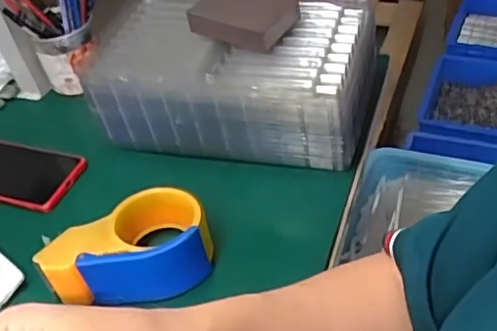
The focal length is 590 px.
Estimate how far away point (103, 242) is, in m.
0.497
